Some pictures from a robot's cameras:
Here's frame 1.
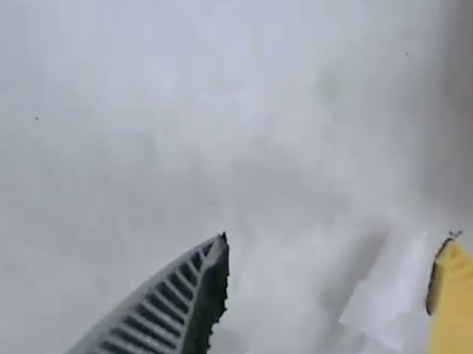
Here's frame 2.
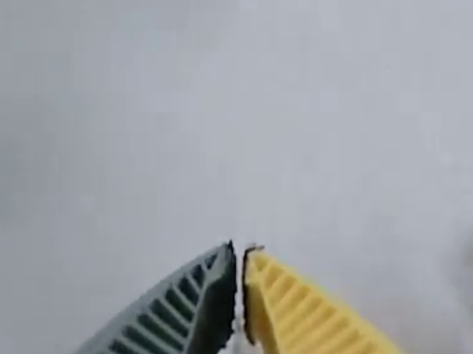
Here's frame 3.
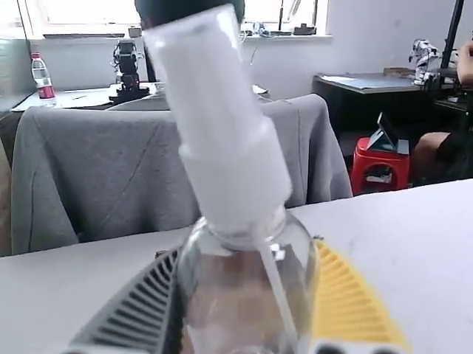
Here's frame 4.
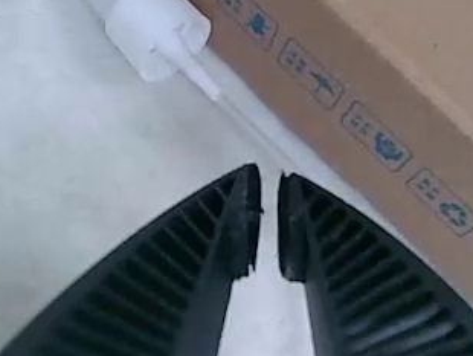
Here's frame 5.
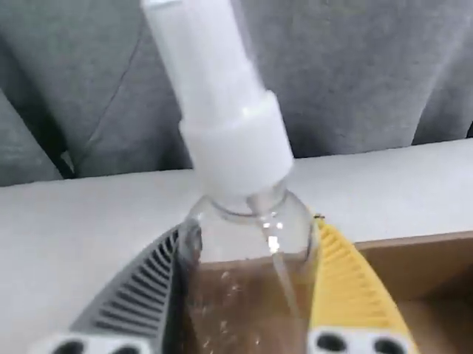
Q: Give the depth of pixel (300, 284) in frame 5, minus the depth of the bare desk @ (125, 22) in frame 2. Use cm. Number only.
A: -11.9
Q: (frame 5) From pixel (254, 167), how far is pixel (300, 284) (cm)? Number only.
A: 3.6
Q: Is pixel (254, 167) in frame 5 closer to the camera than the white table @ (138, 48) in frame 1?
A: Yes
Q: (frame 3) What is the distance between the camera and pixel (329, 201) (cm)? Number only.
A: 62.9
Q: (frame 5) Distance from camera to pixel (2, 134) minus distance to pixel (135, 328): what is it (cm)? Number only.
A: 22.1
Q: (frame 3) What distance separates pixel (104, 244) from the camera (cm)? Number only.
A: 49.7
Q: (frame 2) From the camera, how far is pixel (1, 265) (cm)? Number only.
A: 22.7
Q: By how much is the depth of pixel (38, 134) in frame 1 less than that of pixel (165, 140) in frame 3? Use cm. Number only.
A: 33.4
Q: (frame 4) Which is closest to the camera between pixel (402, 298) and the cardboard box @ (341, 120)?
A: pixel (402, 298)
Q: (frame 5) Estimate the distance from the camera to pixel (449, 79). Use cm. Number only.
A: 31.0
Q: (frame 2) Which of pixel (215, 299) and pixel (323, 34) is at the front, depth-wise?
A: pixel (215, 299)
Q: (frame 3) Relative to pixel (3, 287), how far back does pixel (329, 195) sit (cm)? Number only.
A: 23.1
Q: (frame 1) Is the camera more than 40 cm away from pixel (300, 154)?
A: No
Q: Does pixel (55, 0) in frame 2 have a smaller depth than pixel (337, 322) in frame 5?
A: No
